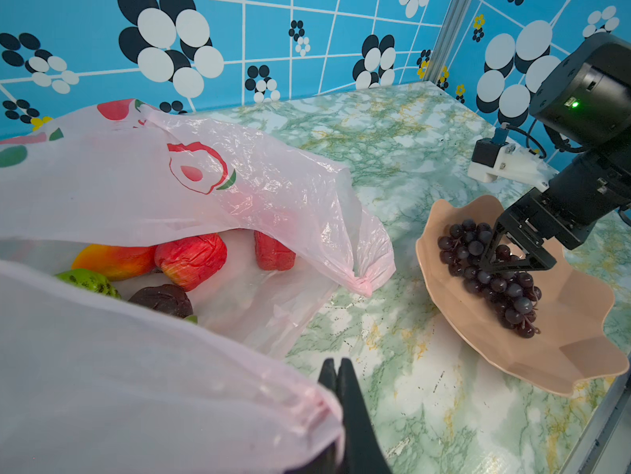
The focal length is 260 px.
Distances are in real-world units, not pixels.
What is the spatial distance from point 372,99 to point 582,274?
55.2 centimetres

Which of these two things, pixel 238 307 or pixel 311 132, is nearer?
pixel 238 307

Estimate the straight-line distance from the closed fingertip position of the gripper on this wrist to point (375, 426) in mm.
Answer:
223

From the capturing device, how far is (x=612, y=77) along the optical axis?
179mm

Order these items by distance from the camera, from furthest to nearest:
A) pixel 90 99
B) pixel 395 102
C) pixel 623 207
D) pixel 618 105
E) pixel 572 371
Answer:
pixel 395 102
pixel 90 99
pixel 572 371
pixel 623 207
pixel 618 105

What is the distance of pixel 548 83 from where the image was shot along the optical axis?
226 mm

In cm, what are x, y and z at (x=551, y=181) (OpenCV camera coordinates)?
(25.3, -5.5, 26.2)

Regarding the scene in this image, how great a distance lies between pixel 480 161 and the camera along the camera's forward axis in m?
0.313

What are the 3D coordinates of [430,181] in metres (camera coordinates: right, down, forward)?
(0.228, -0.102, 0.501)

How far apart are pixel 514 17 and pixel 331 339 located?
32.75 inches

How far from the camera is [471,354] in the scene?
31.8cm

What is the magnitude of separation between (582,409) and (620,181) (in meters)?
0.249

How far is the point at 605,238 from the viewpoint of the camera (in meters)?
0.462

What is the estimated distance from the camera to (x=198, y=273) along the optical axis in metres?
0.309

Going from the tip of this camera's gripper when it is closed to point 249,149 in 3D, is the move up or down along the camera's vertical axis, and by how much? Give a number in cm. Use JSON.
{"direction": "up", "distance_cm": 12.5}

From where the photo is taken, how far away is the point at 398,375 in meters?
0.298

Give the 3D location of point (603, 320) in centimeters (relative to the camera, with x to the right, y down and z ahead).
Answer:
(34.4, 9.5, 29.7)

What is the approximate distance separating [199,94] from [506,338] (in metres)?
0.666

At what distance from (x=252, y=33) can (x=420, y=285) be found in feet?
1.805

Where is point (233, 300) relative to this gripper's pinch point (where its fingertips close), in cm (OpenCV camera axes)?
(-10.3, 2.4, 23.2)

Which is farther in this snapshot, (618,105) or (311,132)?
(311,132)

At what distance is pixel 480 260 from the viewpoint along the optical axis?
33.6cm

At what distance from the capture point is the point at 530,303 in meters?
0.304

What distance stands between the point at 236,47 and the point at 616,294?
2.596ft

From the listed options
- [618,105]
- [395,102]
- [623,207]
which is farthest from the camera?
[395,102]

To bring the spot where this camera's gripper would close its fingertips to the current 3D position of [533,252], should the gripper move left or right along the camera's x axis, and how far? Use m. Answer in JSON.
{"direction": "right", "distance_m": 0.219}

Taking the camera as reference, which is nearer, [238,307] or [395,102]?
[238,307]
